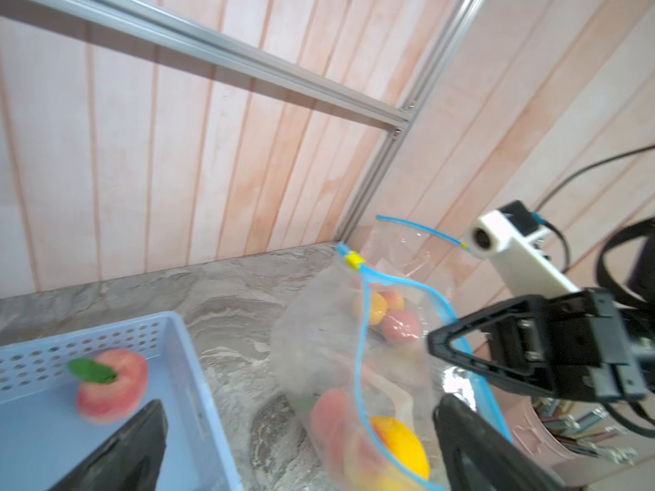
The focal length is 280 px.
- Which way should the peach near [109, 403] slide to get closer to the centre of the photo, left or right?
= right
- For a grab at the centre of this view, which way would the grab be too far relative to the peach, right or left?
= right
